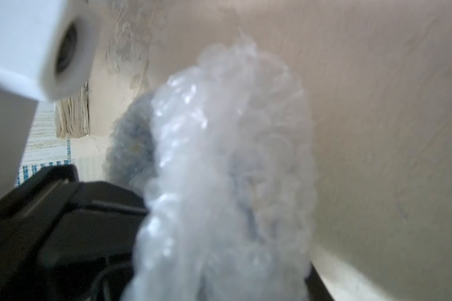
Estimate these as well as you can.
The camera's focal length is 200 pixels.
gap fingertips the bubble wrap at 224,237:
4.3 cm
